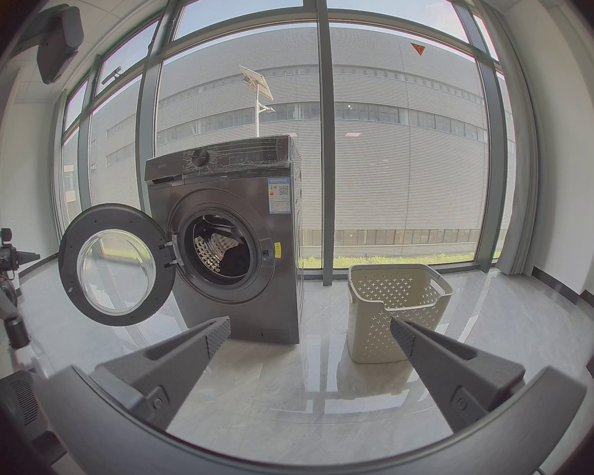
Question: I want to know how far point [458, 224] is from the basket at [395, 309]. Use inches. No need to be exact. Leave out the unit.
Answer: 46

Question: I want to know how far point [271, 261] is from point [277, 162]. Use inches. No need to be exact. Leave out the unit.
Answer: 12

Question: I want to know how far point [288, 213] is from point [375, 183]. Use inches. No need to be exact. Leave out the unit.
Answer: 30

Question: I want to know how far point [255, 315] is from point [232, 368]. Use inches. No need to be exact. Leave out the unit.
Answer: 10

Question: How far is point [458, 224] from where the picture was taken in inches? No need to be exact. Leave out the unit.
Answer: 41

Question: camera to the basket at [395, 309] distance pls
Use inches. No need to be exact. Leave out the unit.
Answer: 18

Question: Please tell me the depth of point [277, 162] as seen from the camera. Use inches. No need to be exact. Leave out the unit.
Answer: 18

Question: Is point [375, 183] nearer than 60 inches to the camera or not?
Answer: yes

